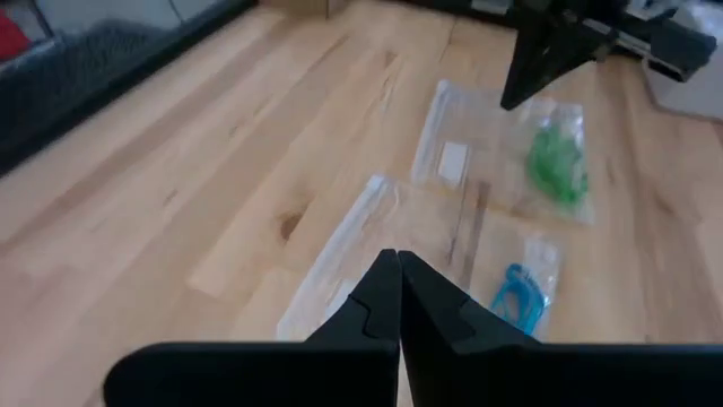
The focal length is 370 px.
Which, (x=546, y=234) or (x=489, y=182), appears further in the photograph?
(x=489, y=182)

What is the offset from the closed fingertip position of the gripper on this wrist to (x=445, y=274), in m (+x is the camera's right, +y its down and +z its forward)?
(0.047, 0.028, 0.147)

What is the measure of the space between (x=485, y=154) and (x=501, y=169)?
22 millimetres

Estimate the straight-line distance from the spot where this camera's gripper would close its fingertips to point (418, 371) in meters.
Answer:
0.036

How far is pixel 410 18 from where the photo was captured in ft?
1.694

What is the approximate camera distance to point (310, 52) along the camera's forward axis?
17.15 inches

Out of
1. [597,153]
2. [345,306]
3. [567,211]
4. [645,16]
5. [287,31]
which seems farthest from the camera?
[287,31]

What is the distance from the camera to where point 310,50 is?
0.440 m

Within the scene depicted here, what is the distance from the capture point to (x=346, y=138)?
0.342 metres

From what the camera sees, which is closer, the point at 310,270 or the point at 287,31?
the point at 310,270

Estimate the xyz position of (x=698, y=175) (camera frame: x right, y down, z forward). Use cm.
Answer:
(32.0, -3.0, 34.6)

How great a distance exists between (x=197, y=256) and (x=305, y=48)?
301mm

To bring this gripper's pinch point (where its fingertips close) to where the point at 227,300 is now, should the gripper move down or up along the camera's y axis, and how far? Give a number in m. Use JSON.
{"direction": "down", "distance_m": 0.040}

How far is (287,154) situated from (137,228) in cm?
12.9

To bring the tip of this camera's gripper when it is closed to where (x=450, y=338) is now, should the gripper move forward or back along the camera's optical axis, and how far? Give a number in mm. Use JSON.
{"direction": "back", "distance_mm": 50}

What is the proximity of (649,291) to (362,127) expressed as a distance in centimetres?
26.6

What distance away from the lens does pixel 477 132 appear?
14.25 inches

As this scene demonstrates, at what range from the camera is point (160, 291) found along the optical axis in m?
0.231

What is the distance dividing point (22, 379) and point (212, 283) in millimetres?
104

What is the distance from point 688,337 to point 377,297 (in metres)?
0.278

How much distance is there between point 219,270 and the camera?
0.244 metres

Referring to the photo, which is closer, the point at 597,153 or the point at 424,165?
the point at 424,165

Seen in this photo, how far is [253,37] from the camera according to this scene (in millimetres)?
450

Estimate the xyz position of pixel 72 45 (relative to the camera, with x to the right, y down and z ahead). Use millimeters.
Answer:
(-545, -301, 675)

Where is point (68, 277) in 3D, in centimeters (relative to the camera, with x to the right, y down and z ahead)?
(-19.0, 4.5, 23.2)

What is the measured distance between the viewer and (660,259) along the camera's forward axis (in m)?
0.279

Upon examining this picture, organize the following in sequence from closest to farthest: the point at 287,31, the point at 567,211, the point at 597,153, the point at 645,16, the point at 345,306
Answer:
1. the point at 345,306
2. the point at 645,16
3. the point at 567,211
4. the point at 597,153
5. the point at 287,31
